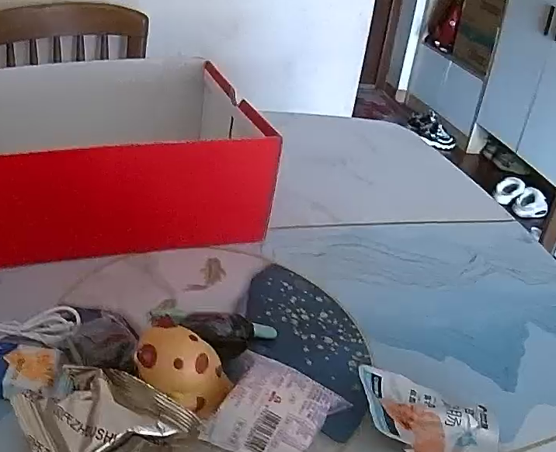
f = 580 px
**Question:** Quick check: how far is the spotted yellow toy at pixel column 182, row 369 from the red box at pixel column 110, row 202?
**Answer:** Around 0.190 m

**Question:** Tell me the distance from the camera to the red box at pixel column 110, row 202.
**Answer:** Around 0.447 m

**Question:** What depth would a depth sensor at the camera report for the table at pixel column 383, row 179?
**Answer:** Around 0.702 m

